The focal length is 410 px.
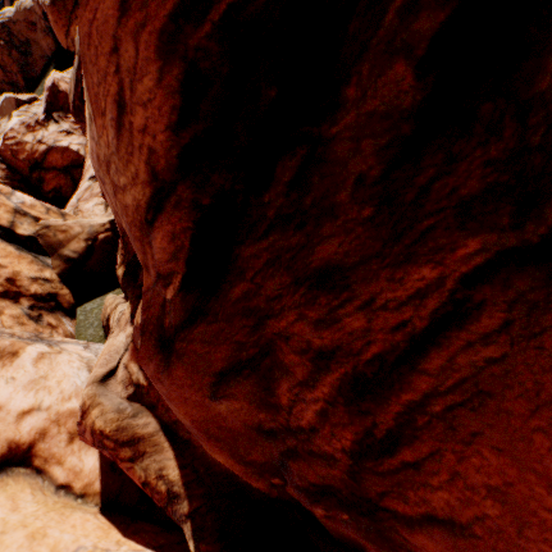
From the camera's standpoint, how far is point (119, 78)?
3.87m

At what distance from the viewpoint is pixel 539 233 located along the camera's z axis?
9.71ft

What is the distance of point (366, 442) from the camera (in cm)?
359

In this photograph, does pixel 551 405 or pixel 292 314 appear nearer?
pixel 551 405

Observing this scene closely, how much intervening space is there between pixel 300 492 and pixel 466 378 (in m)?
2.40

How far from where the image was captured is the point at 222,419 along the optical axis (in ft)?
17.0

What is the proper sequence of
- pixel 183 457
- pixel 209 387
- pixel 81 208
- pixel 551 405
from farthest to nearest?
1. pixel 81 208
2. pixel 183 457
3. pixel 209 387
4. pixel 551 405

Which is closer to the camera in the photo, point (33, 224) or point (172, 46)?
point (172, 46)

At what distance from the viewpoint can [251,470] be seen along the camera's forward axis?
5.48 meters

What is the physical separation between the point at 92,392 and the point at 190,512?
3.54 metres

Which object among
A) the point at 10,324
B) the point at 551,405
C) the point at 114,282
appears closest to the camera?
the point at 551,405

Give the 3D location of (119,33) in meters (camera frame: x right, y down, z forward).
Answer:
(-1.35, -2.04, 3.63)

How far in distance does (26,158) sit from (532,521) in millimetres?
35757

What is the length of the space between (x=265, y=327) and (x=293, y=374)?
598mm

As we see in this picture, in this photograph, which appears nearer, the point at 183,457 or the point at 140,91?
the point at 140,91

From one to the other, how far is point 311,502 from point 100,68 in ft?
16.2

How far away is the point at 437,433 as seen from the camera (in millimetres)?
3295

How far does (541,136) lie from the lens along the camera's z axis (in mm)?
2859

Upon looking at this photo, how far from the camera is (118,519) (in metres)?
8.23

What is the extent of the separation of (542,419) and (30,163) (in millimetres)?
35226

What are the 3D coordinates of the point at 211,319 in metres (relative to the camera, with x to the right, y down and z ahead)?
(-0.77, 0.53, 4.76)

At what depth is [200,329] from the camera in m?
4.84

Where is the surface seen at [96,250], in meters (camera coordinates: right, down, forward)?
(-8.80, -1.23, 19.38)
